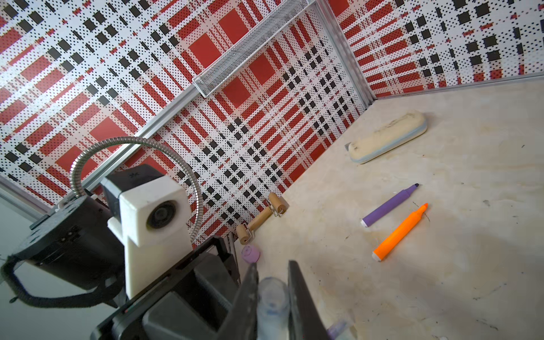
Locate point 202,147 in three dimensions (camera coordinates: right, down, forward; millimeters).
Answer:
(-237, -61, 632)

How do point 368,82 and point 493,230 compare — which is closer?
point 493,230

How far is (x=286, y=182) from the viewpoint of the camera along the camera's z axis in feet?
2.47

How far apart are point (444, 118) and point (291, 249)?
44.8cm

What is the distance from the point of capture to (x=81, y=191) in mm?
175

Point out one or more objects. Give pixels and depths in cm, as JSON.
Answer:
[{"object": "orange pen", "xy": [399, 235], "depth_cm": 30.6}, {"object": "bare purple pen", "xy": [388, 204], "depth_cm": 35.8}]

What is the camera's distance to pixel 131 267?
0.422 ft

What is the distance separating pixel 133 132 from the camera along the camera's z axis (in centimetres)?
56.3

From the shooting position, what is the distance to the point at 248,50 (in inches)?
22.55

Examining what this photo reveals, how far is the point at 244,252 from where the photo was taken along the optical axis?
1.716 feet

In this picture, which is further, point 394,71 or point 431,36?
point 394,71

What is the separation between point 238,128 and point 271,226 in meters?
0.32

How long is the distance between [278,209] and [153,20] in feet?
2.01

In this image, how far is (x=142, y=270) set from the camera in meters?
0.14

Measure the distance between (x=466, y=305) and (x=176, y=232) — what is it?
32.0 cm

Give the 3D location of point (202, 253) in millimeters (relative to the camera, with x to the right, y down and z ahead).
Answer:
(-66, 74, 177)

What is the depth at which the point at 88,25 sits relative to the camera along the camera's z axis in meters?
0.49

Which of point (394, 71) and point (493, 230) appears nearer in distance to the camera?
point (493, 230)
